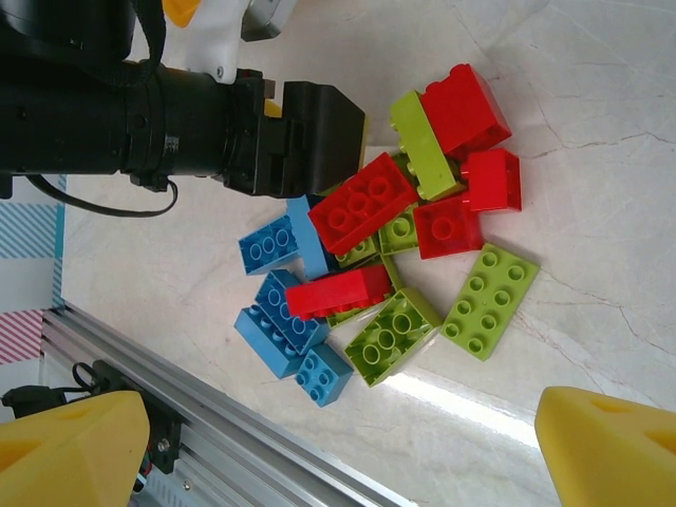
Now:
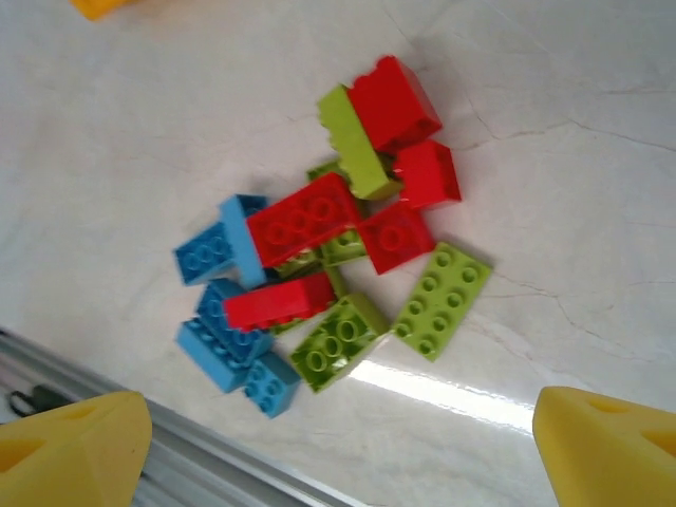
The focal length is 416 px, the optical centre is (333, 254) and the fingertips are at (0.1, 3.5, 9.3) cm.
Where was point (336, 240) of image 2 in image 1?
[392, 228]
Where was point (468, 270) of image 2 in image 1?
[514, 268]
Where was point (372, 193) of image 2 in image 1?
[437, 195]
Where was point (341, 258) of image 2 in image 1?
[397, 247]
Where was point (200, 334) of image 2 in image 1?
[258, 320]
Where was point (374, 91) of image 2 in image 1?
[447, 98]
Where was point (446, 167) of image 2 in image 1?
[513, 175]
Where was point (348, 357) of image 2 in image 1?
[402, 350]
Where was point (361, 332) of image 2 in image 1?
[416, 325]
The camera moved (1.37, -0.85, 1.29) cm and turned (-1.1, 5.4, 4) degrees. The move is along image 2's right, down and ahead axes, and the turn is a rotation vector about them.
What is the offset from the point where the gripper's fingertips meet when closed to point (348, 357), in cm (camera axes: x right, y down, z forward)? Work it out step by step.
In image 1: (402, 350)
Lens distortion: small, but the shift is too small to rely on once the turn is undone
Estimated depth ≈ 25.5 cm
Right of the camera = (x - centre x) * depth / focal length = (348 - 333) * 25.5 / 416 = 0.9 cm
Down from the camera = (y - centre y) * depth / focal length = (357 - 254) * 25.5 / 416 = 6.3 cm
Offset = (right, down, depth) - fingertips = (0.9, 6.3, 25.5) - (0.1, 3.5, 9.3) = (0.8, 2.8, 16.2) cm
Would closing now pinch that exact spot? no
